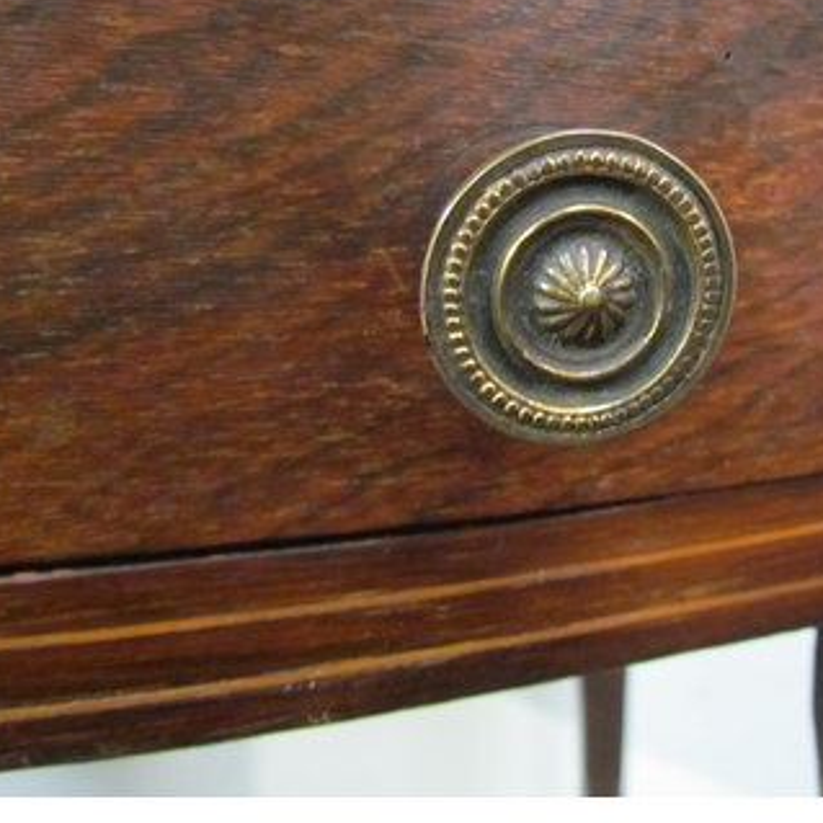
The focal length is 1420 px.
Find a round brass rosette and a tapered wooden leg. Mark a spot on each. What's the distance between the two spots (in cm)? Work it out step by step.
Round brass rosette: pixel (576, 287), depth ≈ 20.7 cm
Tapered wooden leg: pixel (602, 731), depth ≈ 39.8 cm
Difference in the image plane ≈ 12.1 cm
Depth difference = 39.8 − 20.7 = 19.1 cm
Distance = √(difference in the image plane² + depth difference²) = √(12.1² + 19.1²) = 22.6 cm
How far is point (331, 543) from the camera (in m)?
0.214
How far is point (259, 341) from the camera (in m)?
0.201
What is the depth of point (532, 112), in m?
0.206
